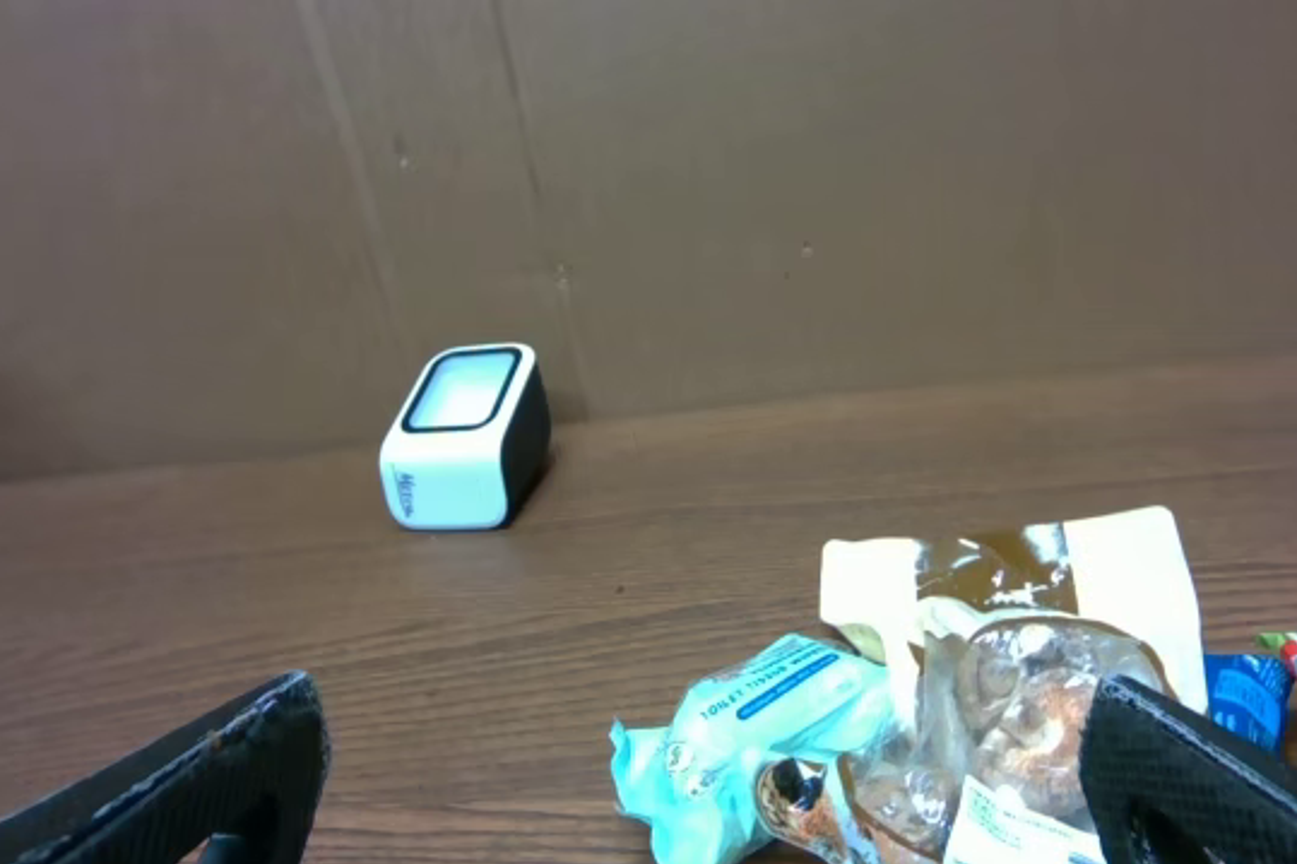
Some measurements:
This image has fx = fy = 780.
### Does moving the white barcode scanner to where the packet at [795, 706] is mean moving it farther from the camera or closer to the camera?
closer

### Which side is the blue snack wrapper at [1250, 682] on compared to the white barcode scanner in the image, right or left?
right

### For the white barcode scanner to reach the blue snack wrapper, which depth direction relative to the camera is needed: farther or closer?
closer

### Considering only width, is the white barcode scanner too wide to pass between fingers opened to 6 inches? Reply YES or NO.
NO

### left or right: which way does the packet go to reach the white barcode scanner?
left

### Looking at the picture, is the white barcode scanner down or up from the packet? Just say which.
up

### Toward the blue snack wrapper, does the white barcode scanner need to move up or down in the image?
down

